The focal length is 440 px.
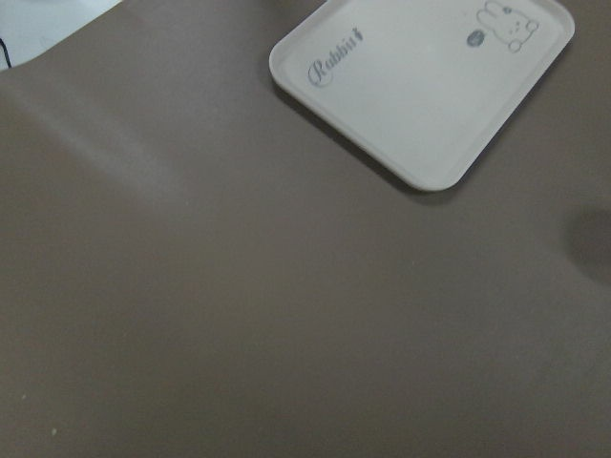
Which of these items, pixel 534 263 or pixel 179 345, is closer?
pixel 179 345

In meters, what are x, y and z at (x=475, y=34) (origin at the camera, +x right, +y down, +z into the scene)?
(0.185, -0.215, 0.484)

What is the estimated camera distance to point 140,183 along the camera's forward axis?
38.6 centimetres

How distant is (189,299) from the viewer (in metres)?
0.359

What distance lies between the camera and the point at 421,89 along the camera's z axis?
0.452 m

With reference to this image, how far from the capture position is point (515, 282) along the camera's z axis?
0.394 meters

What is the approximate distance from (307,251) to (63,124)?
0.246 meters

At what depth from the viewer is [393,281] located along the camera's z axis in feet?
1.255

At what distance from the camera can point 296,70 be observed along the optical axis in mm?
441

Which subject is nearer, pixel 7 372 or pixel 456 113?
pixel 7 372

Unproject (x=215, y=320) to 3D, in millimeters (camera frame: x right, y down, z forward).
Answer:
(-73, 71, 356)

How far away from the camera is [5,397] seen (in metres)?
0.322

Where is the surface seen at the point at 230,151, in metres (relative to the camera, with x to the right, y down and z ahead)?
(-0.069, -0.074, 0.406)

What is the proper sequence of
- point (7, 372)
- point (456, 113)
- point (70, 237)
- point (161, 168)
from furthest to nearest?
point (456, 113) → point (161, 168) → point (70, 237) → point (7, 372)

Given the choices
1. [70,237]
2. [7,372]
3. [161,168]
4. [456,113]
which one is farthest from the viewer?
[456,113]

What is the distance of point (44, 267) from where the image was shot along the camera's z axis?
0.354 meters

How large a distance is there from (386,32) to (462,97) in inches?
4.20

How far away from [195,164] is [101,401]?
0.205 m

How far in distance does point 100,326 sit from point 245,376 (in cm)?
11.9

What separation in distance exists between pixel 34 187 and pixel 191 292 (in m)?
0.162

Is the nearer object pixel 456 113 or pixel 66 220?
pixel 66 220

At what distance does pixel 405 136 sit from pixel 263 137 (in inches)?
5.40

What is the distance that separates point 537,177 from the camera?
43.3cm
